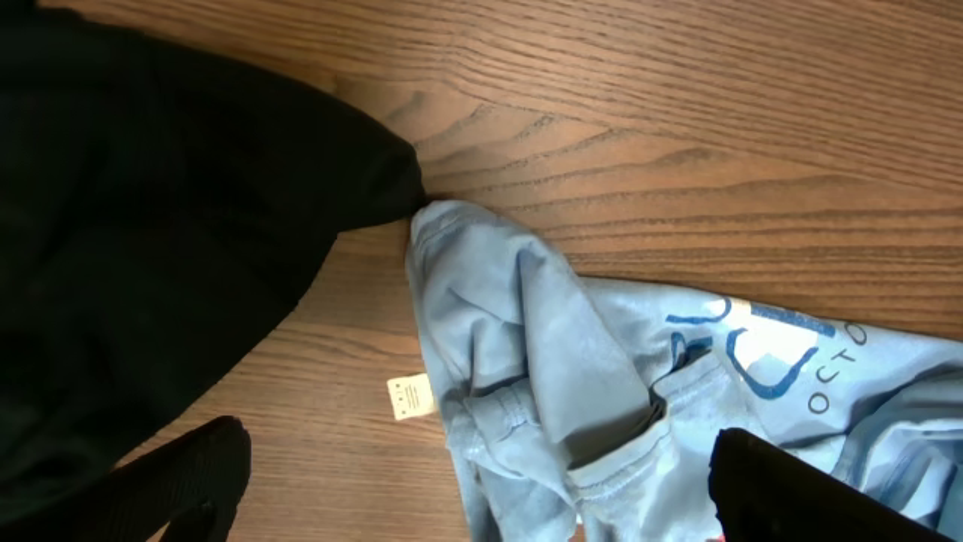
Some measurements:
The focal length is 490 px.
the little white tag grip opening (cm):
2.2
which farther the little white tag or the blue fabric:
little white tag
